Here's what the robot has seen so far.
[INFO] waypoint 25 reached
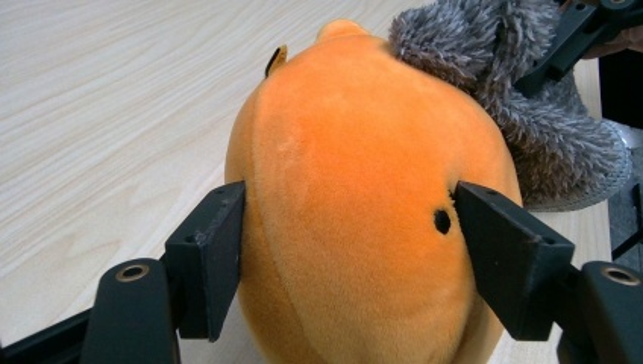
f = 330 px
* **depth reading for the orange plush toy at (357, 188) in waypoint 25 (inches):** 3
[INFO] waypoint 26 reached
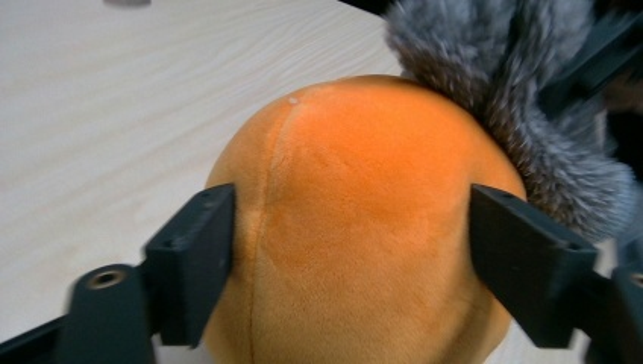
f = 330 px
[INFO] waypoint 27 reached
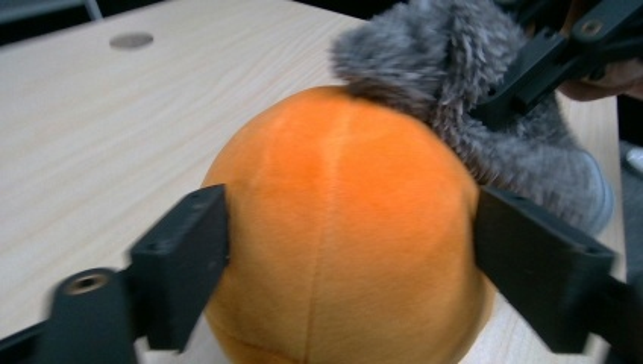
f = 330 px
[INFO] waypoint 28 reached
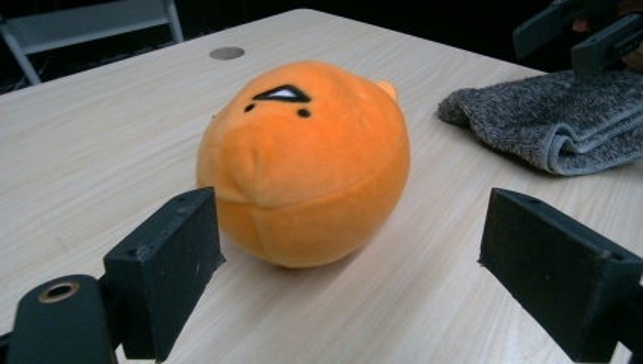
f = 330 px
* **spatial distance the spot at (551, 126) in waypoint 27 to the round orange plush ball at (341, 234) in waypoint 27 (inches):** 4
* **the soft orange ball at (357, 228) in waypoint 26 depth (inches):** 3
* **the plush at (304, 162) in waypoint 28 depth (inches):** 6
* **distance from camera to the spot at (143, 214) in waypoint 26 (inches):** 7
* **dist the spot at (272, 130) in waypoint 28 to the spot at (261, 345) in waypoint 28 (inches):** 5
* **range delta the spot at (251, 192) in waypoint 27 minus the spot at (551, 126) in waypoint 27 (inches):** -1
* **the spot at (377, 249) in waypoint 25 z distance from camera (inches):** 3
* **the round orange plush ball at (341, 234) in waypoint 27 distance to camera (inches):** 3
